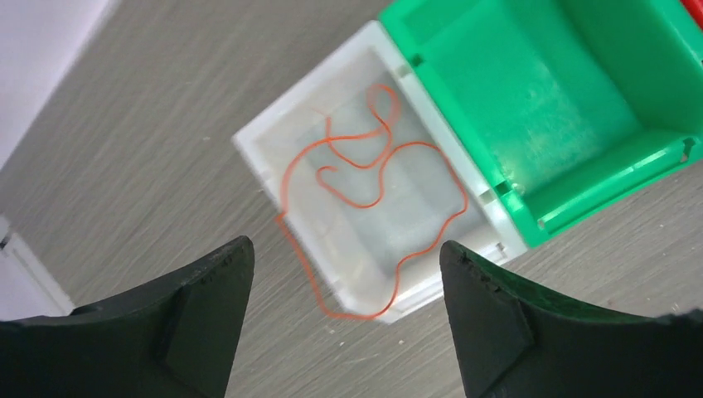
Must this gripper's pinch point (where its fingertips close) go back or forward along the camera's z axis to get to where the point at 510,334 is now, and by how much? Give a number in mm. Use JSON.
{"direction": "back", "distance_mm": 67}

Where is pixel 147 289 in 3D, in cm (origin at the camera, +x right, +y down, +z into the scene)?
(-5.1, 2.2, 8.9)

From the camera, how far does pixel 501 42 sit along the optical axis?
26.2 cm

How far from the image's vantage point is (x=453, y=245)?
0.131 meters

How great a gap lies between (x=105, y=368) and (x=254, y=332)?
1.055 feet

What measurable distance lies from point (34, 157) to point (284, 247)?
0.312 metres

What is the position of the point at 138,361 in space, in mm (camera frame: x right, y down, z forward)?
(-41, 31, 68)

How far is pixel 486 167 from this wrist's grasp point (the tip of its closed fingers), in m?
0.105

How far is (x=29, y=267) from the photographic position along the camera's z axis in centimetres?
43.3

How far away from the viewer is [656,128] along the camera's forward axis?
9.19 inches

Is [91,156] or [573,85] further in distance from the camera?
[91,156]

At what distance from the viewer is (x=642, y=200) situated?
258 millimetres

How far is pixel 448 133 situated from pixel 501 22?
118 millimetres

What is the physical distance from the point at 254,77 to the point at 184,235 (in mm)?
173

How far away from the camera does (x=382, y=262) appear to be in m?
0.311

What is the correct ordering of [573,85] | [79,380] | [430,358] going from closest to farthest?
[79,380]
[573,85]
[430,358]

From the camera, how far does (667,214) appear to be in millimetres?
255

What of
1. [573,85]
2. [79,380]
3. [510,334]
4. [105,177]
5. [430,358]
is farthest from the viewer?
[105,177]

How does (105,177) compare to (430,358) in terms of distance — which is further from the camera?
(105,177)

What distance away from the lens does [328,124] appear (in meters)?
0.304

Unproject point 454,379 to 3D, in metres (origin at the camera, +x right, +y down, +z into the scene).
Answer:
(0.092, 0.158, 0.315)

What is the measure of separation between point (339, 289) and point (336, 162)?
0.113 metres

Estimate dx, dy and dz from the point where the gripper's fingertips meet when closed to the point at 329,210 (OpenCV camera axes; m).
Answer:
(-0.016, -0.010, 0.152)

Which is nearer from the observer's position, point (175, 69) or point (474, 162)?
point (474, 162)

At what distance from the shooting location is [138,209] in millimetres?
370

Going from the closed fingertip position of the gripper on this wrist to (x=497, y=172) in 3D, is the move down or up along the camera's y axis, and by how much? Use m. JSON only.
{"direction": "up", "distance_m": 0.035}

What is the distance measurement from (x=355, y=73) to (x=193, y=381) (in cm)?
19.8
